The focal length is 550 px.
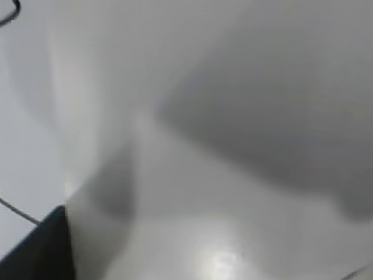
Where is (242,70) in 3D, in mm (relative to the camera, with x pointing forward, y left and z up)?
(94, -10, 12)

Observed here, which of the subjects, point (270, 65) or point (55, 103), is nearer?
point (270, 65)

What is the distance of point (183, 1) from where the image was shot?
0.094 m

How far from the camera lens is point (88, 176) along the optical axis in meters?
0.104

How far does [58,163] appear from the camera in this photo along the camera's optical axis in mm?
212

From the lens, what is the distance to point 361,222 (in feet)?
0.333

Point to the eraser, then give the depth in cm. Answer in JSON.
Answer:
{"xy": [232, 213], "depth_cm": 10.0}

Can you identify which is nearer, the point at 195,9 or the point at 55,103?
the point at 195,9

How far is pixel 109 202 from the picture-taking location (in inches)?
4.12

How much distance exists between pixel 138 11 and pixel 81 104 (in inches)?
0.78

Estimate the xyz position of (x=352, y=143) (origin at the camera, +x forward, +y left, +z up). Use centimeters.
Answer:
(9.8, -3.0, -0.1)

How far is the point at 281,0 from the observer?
9.3 cm

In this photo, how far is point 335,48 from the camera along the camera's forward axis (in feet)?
0.309

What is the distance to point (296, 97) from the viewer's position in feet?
0.311
